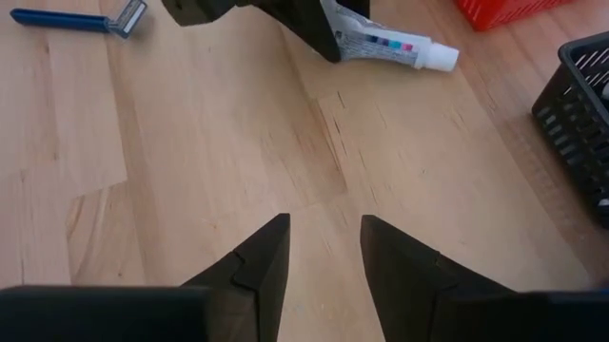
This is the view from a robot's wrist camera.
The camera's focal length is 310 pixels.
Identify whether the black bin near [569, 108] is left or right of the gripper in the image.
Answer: Right
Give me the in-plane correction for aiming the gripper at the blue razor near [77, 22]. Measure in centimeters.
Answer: Left by 19.3 cm, up by 8.3 cm
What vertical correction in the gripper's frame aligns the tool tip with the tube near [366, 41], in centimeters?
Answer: Up by 6.6 cm
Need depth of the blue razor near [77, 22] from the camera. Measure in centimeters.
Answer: 24.8 cm
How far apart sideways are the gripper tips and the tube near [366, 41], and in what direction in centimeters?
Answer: Right by 3.5 cm
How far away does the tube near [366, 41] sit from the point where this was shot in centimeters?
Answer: 21.6 cm
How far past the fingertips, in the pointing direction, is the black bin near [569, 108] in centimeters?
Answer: 7.8 cm
